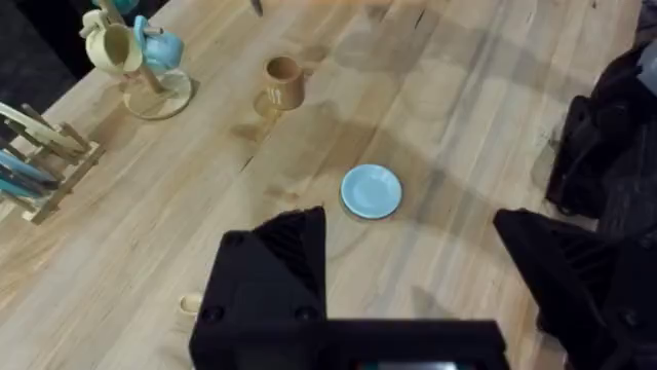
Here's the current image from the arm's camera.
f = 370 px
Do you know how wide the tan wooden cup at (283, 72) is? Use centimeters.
Maybe 5.5 cm.
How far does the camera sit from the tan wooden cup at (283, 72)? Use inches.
21.8 in from the camera.
